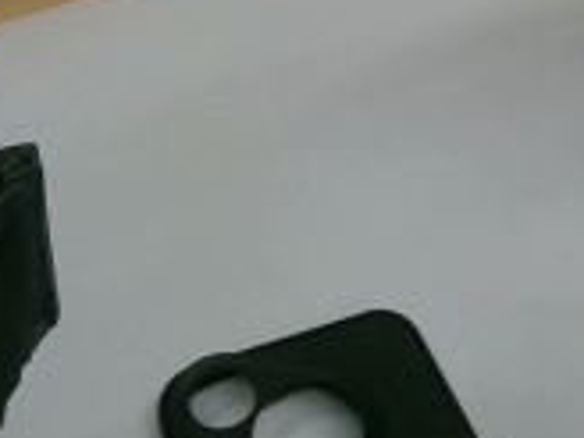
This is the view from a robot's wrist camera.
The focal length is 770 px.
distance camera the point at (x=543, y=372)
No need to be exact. About 224mm.
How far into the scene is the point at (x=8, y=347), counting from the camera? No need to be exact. About 83mm.
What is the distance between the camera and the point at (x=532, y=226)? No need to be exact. About 264mm.
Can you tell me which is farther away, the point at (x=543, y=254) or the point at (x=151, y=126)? The point at (x=151, y=126).
